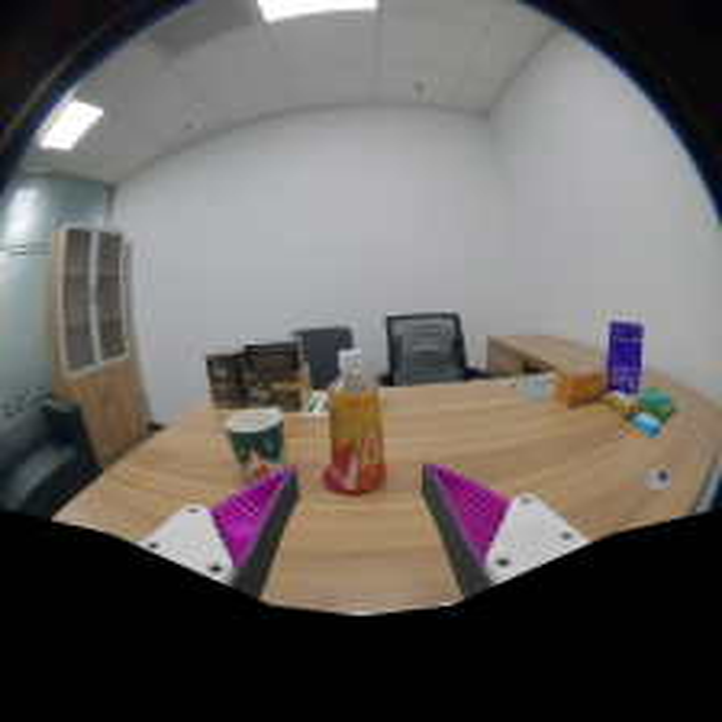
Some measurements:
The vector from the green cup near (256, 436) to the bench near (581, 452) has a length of 0.517 metres.
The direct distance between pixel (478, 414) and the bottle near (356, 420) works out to 0.353 metres.
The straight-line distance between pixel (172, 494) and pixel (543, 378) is 0.956 metres.
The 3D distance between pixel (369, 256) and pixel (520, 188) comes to 1.267 metres.
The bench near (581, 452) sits 0.345 metres from the camera.
